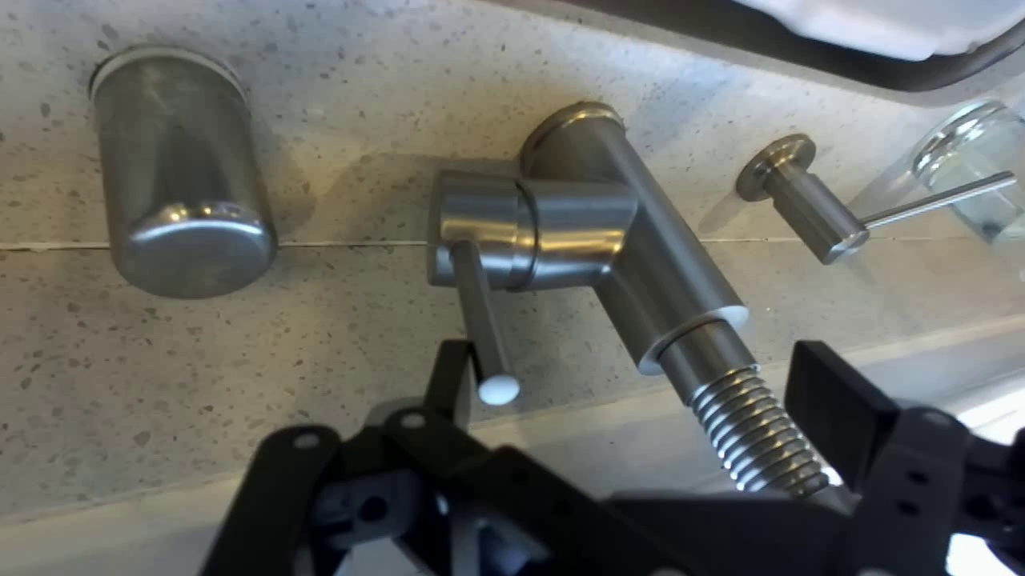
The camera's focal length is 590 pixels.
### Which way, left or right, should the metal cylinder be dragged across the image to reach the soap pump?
right

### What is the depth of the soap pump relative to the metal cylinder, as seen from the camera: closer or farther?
farther

